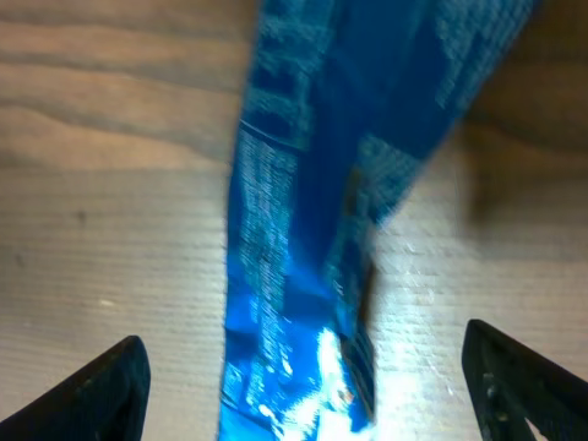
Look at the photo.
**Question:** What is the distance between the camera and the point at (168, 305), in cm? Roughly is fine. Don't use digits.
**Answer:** fourteen centimetres

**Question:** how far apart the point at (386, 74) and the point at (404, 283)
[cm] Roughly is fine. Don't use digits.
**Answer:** seven centimetres

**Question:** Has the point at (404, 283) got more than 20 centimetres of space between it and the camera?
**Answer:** no

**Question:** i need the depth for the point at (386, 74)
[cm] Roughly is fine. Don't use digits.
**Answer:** eight centimetres

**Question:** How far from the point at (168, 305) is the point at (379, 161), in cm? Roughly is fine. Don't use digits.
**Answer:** ten centimetres

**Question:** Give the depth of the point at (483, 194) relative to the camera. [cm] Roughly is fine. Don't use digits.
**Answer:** eleven centimetres

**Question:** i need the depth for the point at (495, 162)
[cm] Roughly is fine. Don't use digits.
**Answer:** ten centimetres

